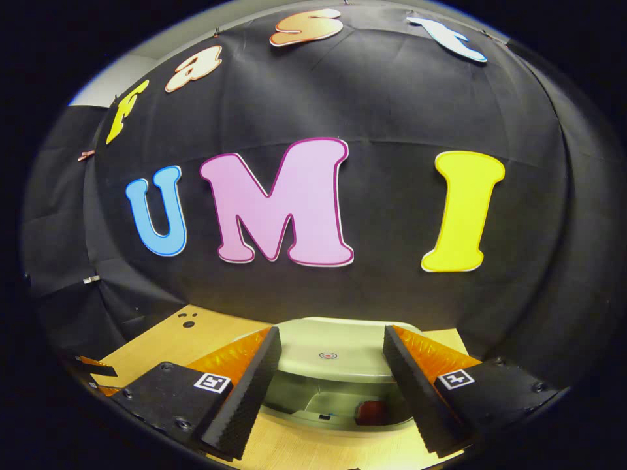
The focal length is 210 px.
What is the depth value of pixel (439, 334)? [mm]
Approx. 507 millimetres.
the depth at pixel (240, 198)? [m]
Approx. 0.451 metres.
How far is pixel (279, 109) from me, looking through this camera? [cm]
Approx. 36.5 centimetres.
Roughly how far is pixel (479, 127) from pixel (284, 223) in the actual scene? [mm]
Approx. 486 millimetres.
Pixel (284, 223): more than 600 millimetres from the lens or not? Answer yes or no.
No.
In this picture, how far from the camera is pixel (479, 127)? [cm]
Approx. 26.3 centimetres.
